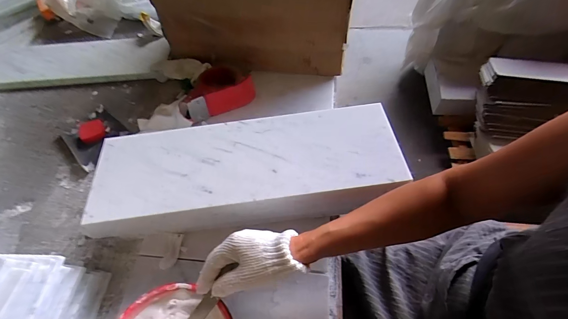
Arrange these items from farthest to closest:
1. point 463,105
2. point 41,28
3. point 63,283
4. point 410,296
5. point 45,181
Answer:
point 463,105, point 41,28, point 45,181, point 410,296, point 63,283

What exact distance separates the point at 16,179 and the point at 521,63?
1640 mm

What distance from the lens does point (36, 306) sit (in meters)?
0.364

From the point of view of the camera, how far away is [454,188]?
1.151ft

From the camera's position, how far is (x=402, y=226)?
1.187 feet

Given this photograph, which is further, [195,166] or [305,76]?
[305,76]

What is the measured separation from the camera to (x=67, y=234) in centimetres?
53.5

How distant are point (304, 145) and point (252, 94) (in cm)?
23.9

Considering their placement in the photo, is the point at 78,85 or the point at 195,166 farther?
the point at 78,85

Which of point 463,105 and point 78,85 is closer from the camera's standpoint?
point 78,85

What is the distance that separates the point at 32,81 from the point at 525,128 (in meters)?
1.635

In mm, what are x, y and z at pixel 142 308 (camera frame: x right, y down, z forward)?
(-190, 200, 407)

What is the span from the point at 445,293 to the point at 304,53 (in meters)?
0.512

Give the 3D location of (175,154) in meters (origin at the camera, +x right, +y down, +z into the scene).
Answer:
(-0.169, -0.007, 0.470)

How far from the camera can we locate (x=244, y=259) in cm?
35.8

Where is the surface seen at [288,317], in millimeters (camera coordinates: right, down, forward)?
(6, 223, 426)

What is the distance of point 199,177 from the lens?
44.2 centimetres

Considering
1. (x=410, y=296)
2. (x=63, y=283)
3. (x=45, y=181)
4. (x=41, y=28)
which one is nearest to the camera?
(x=63, y=283)

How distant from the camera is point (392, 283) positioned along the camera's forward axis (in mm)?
489

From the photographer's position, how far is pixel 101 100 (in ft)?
2.413

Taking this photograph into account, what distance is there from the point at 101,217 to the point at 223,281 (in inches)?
7.84

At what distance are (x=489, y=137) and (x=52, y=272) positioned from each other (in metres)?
1.408

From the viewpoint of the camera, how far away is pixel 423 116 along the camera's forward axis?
147.2 cm
